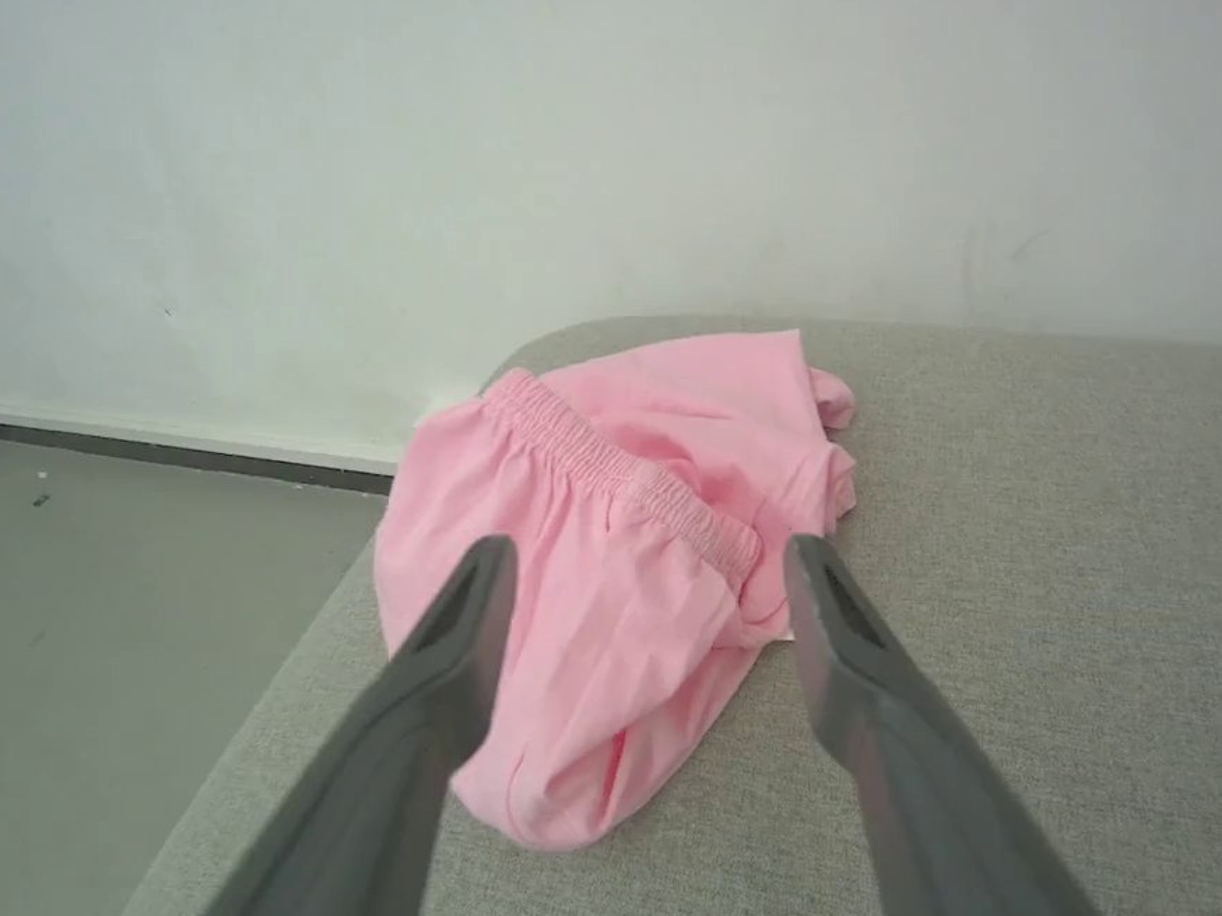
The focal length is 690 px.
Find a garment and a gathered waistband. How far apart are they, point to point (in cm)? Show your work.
Garment: pixel (645, 525), depth ~ 21.4 cm
Gathered waistband: pixel (596, 462), depth ~ 22.8 cm
Difference across the image ~ 2.6 cm
Depth difference = 22.8 - 21.4 = 1.4 cm
Total distance = sqrt(difference across the image**2 + depth difference**2) = sqrt(2.6**2 + 1.4**2) = 3.0 cm
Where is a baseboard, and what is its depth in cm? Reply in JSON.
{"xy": [372, 458], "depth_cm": 87.4}
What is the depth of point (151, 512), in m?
0.93
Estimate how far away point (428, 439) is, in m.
0.24
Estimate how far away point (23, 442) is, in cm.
108.6
